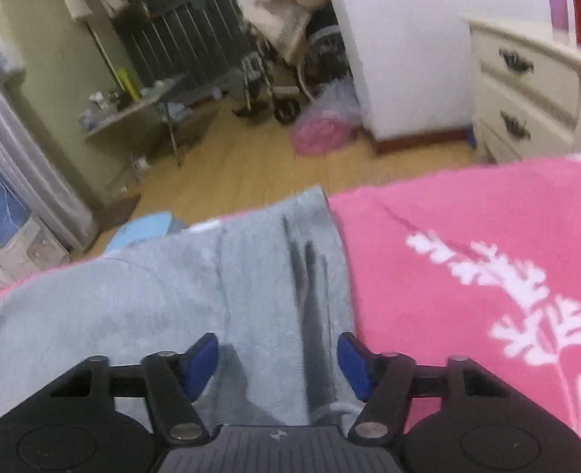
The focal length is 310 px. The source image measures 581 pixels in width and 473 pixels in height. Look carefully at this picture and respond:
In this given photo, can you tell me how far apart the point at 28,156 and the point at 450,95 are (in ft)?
5.935

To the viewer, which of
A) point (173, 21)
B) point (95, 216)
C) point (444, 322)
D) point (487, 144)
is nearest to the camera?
point (444, 322)

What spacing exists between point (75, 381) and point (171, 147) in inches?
88.98

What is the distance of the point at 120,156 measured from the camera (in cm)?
180.5

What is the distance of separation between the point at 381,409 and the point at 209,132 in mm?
2161

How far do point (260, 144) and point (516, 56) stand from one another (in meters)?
1.269

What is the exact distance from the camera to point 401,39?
0.865 metres

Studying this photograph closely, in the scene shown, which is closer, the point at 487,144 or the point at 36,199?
the point at 487,144

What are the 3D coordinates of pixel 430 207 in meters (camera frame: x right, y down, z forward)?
(0.111, -0.025, 0.235)

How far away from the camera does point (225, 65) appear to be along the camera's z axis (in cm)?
241.2

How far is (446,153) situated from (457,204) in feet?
3.324

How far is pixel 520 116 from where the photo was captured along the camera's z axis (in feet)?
1.939

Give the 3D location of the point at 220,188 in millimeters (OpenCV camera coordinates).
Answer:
(-312, -218, 1394)

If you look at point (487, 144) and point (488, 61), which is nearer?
point (488, 61)

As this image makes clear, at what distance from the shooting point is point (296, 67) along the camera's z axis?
131.7 cm

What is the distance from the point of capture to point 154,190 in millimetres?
1635

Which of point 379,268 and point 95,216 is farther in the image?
point 95,216

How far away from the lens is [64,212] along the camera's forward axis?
1295 mm

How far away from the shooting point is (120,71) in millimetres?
1406

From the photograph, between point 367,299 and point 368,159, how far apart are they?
1086 mm

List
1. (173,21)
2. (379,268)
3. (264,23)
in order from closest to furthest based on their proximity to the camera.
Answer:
(379,268)
(264,23)
(173,21)

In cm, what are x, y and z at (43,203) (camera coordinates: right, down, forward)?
(-119.4, -18.7, 119.7)

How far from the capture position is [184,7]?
2.008m
